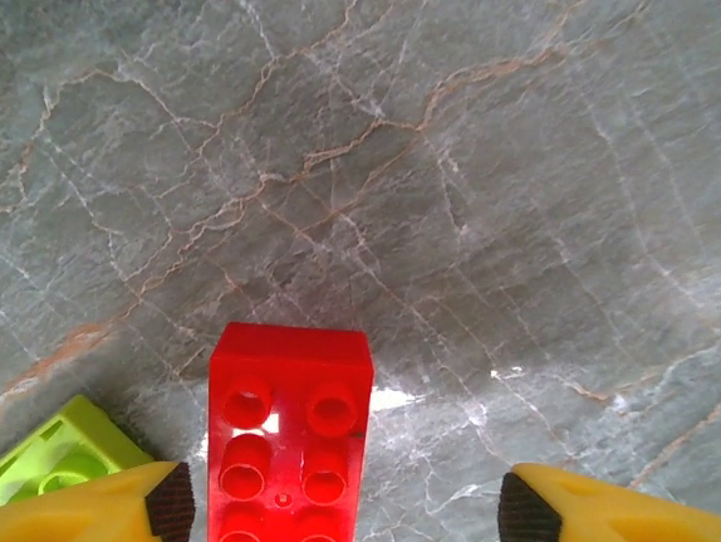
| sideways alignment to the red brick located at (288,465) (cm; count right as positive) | -1 |
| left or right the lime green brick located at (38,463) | left |
